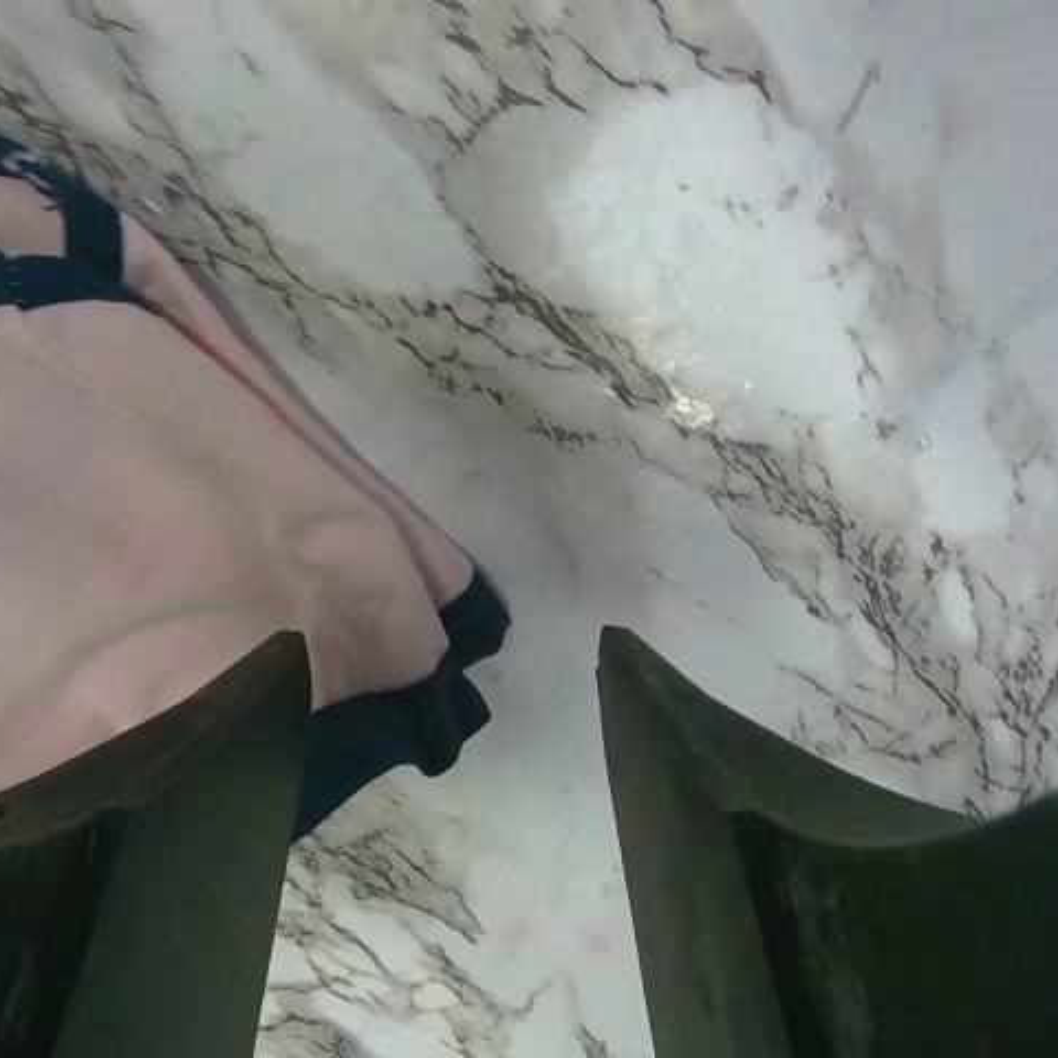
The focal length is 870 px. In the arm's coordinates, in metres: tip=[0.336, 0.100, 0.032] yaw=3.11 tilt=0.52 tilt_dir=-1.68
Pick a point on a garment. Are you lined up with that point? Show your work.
Garment: at (56, 497)
Going straight down, the gripper lands at: (450, 605)
Gap right in the image ≈ -0.069 m
Gap up in the image ≈ 0.024 m
Image right, in the arm's axes = (cos(yaw), sin(yaw)) = (cos(3.11), sin(3.11)) = (-1.000, 0.032)
Image up, in the arm's axes = (-sin(yaw), cos(yaw)) = (-0.032, -1.000)
Move = gap right × image right + gap up × image up = -0.069 × (-1.000, 0.032) + 0.024 × (-0.032, -1.000) = (0.068, -0.026) m
Goal = tip + move = (0.336, 0.100) + (0.068, -0.026) = (0.404, 0.074) m
Distance to move = √(0.068² + (-0.026)²) = 0.073 m
Lined up (within 0.02 m)? 0.073 ≥ 0.02, so no
